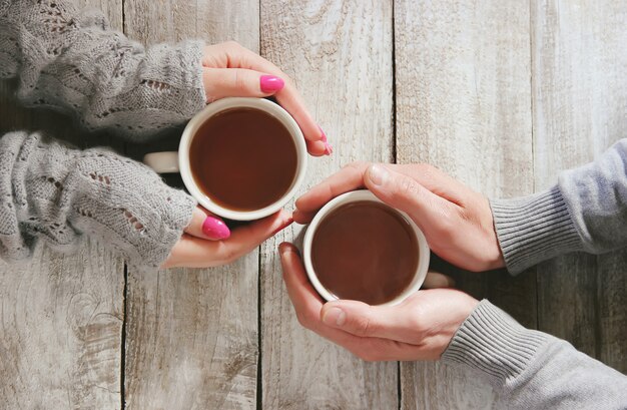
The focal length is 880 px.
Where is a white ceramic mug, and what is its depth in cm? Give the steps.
Location: (185, 143)
Opposite edges: (149, 165), (305, 147)
Span in the image = sqrt((305 - 149)^2 + (165 - 147)^2) = 157 px
Actual span: about 10.9 cm
Depth = focal length * actual span / span in the image = 880 * 10.9 / 157 = 61.1 cm
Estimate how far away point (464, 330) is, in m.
0.638
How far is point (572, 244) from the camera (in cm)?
64.9
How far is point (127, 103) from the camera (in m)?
0.602
